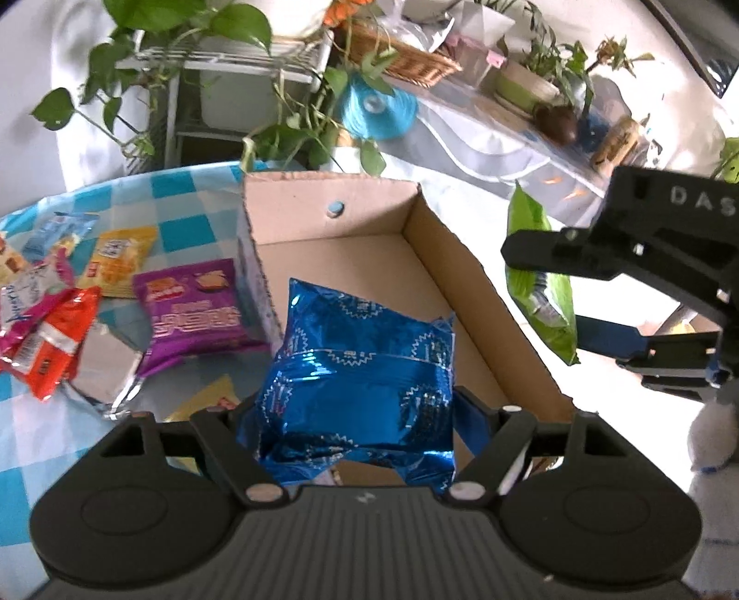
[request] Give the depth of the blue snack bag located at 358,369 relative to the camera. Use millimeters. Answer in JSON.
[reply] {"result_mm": 113}
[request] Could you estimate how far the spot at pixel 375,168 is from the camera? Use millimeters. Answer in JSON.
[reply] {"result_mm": 464}
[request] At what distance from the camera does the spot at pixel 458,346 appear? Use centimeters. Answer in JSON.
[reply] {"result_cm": 31.3}
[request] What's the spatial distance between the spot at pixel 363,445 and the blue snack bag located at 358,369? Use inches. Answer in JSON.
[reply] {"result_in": 1.0}
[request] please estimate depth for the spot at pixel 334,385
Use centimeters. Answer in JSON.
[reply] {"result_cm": 11.0}
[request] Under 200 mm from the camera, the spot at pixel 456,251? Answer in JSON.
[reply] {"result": false}
